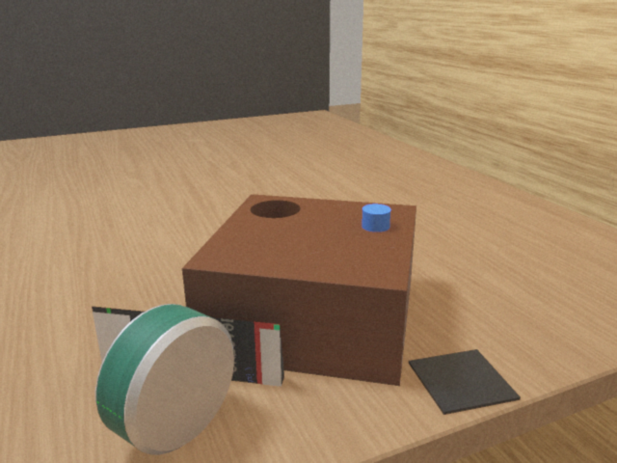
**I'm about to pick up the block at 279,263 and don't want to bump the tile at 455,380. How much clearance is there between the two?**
about 4 mm

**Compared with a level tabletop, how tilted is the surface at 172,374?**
about 90 deg

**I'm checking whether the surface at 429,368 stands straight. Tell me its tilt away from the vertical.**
about 90 deg

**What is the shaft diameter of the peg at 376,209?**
about 23 mm

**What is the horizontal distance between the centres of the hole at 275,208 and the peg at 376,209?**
about 96 mm

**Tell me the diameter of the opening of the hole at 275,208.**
about 46 mm

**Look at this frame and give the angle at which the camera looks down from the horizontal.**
about 23 deg

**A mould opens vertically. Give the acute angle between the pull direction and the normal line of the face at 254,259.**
about 0 deg

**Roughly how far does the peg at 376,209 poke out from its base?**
about 16 mm

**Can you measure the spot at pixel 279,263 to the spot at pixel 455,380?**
about 151 mm

